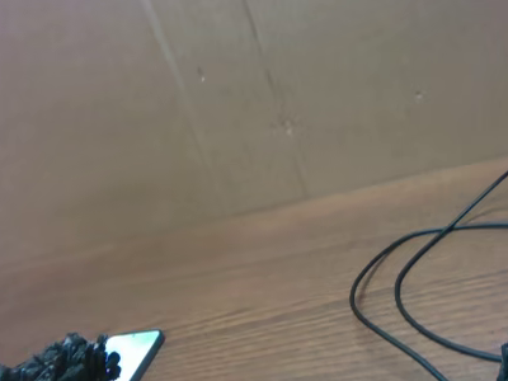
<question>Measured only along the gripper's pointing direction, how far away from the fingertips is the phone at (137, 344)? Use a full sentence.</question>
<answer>The forward offset of the phone at (137, 344) from the gripper's fingertips along the gripper's pointing direction is 26.4 cm.</answer>
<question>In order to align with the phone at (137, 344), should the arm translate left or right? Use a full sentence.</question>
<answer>From the hand's current position, the phone at (137, 344) is to the left.</answer>
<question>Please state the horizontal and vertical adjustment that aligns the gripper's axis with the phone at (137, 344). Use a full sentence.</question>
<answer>It's 18.0 cm to the left and 24.1 cm down in the gripper's frame.</answer>
